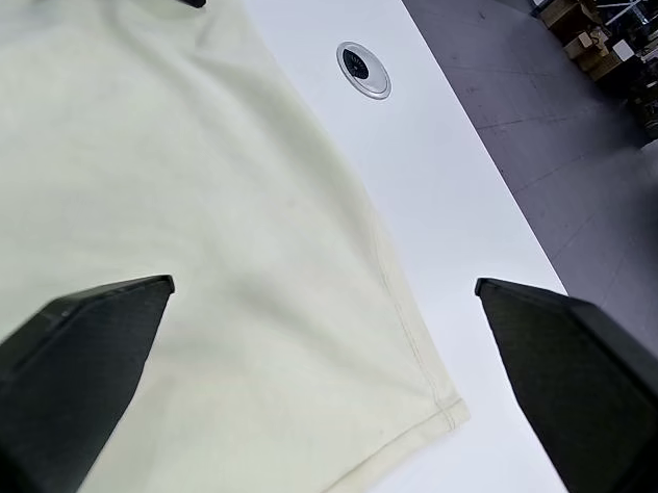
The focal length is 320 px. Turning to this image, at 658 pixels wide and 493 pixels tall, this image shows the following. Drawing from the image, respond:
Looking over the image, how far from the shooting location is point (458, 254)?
268mm

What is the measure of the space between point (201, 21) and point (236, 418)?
23.9cm

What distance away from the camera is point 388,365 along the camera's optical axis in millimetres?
187

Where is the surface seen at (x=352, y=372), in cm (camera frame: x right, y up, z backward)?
(1.3, -7.1, -17.3)

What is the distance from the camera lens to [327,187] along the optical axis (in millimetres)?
217

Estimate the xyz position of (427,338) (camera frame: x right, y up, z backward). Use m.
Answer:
(0.067, -0.063, -0.212)

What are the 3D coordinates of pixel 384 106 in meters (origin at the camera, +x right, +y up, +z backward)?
(0.050, 0.126, -0.293)

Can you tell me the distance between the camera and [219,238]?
16.4cm

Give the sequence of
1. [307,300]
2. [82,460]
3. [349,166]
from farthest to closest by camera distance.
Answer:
[349,166] → [307,300] → [82,460]

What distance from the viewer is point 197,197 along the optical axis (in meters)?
0.166

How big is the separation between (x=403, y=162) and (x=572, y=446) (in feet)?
0.800

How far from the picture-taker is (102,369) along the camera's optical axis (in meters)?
0.066

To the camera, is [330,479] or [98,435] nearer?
[98,435]

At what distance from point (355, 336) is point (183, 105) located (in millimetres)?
164

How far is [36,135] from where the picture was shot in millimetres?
137

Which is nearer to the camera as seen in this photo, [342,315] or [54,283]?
[54,283]

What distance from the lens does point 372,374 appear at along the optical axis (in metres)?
0.179

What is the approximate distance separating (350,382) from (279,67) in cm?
22.0

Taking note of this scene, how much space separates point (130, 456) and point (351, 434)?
9.9 cm

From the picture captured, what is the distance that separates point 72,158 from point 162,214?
0.043m

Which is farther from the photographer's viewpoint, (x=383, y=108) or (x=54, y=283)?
(x=383, y=108)

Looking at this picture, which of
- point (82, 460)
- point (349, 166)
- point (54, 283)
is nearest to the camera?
point (82, 460)

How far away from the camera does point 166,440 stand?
0.120 m
